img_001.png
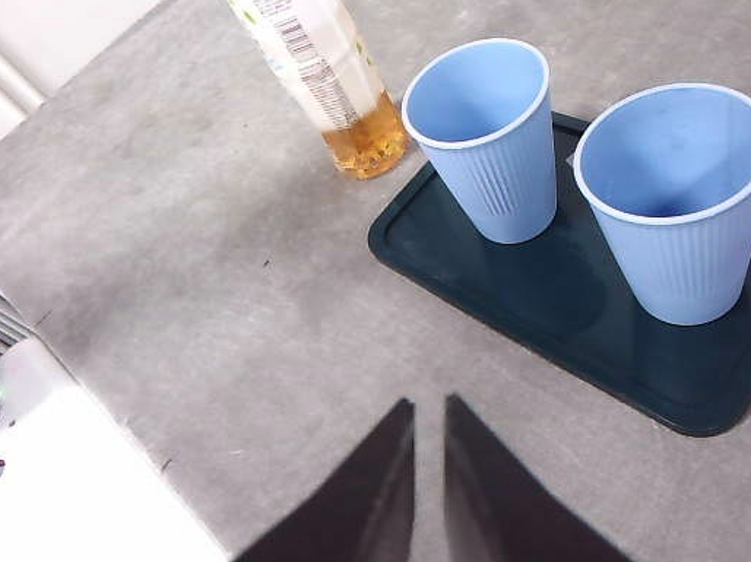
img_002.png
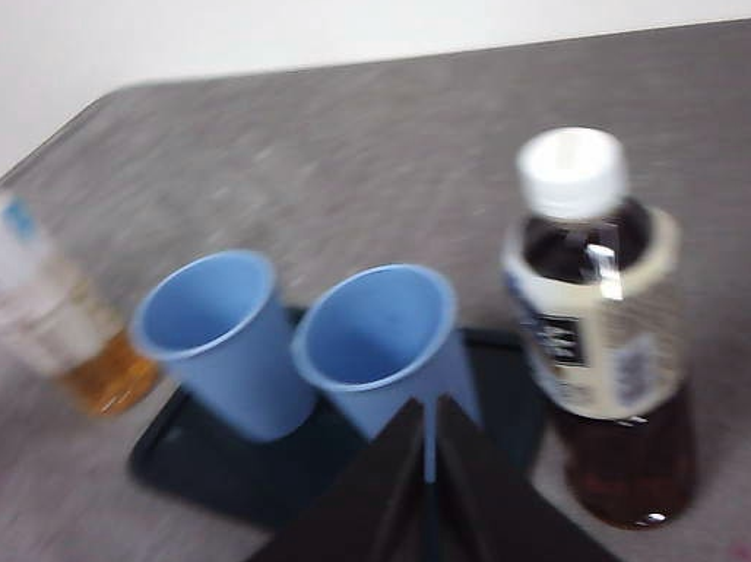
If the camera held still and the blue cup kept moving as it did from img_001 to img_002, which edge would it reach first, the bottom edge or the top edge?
the bottom edge
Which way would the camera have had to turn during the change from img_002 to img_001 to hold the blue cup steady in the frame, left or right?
right
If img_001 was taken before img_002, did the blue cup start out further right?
yes
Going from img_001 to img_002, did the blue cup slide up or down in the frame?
down
